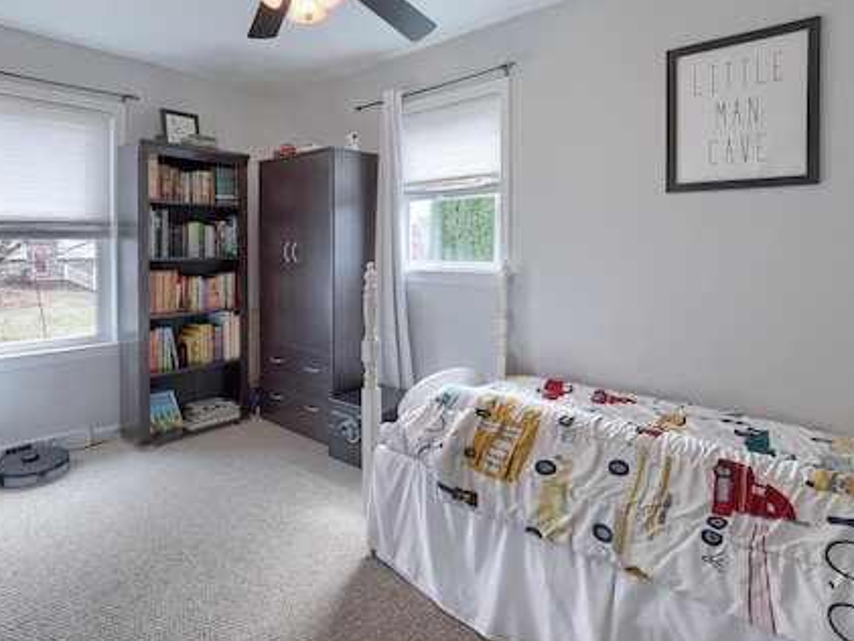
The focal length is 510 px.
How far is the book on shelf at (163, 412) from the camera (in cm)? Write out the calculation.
Endpoints: (165, 390), (165, 433)
Physical span ≈ 27.7 cm
Span in the image = 433 − 390 = 43 px
Distance from the camera = focal length × physical span / span in the image = 510 × 27.7 / 43 = 328.5 cm
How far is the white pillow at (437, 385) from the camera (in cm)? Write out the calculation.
Endpoints: (397, 408), (481, 374)
Physical span ≈ 38.4 cm
Span in the image = √((481 − 397)² + (408 − 374)²) = 91 px
Distance from the camera = focal length × physical span / span in the image = 510 × 38.4 / 91 = 215.2 cm
